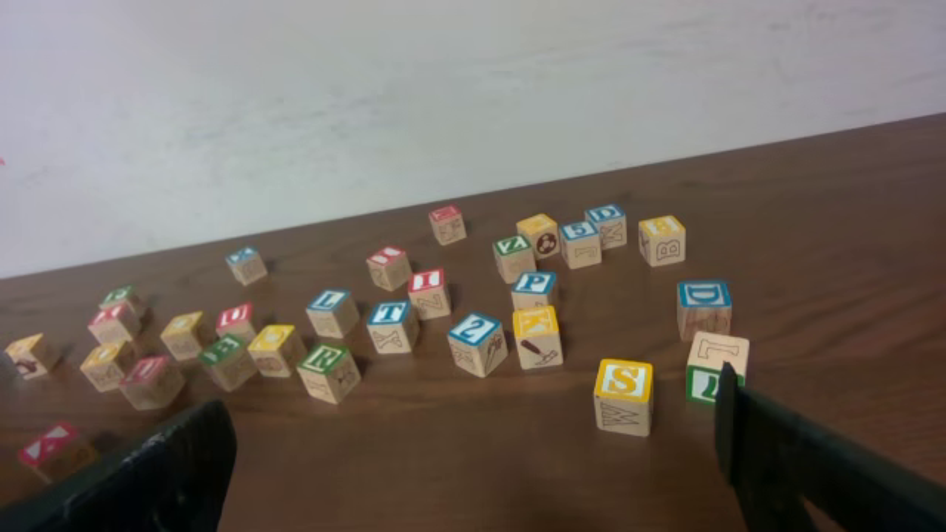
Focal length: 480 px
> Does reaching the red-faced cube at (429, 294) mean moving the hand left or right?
It's left for the red-faced cube at (429, 294).
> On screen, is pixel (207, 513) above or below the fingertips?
Pixel (207, 513) appears below the fingertips in the photo.
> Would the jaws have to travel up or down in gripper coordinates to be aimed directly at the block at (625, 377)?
Go down.
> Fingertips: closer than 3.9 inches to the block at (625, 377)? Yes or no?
no
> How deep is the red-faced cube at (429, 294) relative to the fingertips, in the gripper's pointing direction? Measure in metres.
0.284 metres in the pointing direction.
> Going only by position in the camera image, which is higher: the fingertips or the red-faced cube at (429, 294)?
In the camera image, the red-faced cube at (429, 294) appears higher than the fingertips.
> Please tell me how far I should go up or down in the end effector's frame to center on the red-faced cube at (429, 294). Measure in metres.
You'd move 0.119 metres down.
